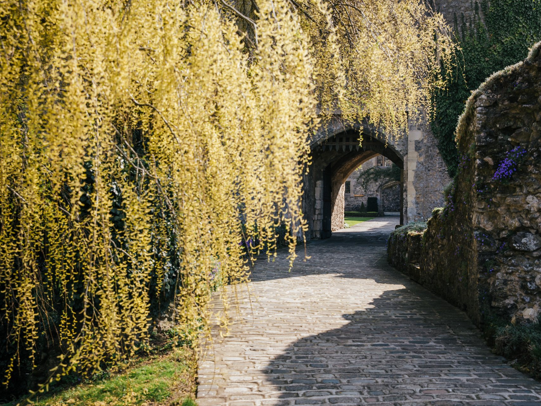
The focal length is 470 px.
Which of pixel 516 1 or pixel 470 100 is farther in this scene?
pixel 516 1

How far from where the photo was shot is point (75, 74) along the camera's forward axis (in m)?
2.00

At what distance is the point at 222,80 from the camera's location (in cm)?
267

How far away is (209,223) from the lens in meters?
2.75

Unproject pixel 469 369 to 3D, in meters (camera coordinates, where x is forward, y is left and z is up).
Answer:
(4.30, -1.81, -1.51)

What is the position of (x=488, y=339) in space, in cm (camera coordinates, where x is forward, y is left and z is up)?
(506, -233, -146)

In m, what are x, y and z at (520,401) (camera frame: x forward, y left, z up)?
(3.54, -1.88, -1.49)

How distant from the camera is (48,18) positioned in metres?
2.37

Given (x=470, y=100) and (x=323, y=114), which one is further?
(x=470, y=100)

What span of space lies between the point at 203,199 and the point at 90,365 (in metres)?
1.52

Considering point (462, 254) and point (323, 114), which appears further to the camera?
point (462, 254)

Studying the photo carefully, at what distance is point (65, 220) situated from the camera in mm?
2941

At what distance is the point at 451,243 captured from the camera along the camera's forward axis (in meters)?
6.79

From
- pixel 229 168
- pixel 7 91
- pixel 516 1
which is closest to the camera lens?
pixel 7 91

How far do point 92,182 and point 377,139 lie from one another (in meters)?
11.8

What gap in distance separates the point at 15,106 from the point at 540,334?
4.76 m

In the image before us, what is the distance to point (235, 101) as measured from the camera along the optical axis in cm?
268

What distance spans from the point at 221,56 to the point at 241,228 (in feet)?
3.62

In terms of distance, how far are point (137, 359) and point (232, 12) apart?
4.11m

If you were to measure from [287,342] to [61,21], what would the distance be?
3905mm

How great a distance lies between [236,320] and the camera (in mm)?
5979

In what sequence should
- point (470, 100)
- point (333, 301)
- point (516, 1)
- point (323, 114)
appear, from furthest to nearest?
1. point (516, 1)
2. point (333, 301)
3. point (470, 100)
4. point (323, 114)

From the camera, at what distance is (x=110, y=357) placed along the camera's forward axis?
4358 millimetres
